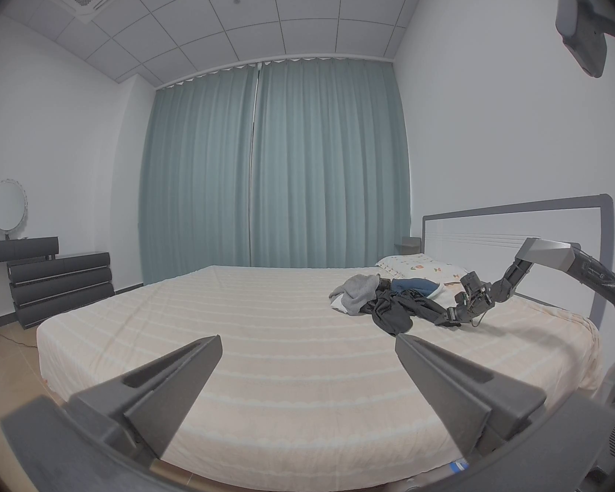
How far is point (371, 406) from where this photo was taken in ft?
0.904

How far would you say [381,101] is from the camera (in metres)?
1.788

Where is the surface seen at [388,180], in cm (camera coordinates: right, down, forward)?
(85.4, -68.9, 186.5)

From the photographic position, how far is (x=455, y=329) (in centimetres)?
49.6

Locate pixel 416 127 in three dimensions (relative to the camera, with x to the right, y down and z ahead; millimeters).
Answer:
(1093, -1186, 1572)

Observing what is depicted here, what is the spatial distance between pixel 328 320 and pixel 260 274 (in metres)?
0.861

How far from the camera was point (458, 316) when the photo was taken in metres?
0.483

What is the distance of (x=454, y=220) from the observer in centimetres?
114.7

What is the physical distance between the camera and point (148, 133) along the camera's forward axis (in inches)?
75.91

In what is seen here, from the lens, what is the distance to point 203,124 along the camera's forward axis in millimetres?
1883

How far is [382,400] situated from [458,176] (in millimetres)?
1445

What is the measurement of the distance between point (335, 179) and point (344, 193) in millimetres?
167

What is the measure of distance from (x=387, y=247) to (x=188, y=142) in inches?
103.22

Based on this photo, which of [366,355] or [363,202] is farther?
[363,202]

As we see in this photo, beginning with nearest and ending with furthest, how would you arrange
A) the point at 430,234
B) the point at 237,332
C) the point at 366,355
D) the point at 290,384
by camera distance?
the point at 290,384
the point at 366,355
the point at 237,332
the point at 430,234

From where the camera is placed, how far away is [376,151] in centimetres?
184.5

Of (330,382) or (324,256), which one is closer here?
(330,382)

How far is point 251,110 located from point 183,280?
1927 mm

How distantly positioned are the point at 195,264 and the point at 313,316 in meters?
1.863

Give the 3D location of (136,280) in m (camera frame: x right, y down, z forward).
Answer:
(-2.286, 0.466, 1.999)

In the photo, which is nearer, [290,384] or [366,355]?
[290,384]

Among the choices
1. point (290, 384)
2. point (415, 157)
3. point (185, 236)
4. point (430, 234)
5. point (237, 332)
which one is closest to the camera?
point (290, 384)

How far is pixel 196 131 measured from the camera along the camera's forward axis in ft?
6.213
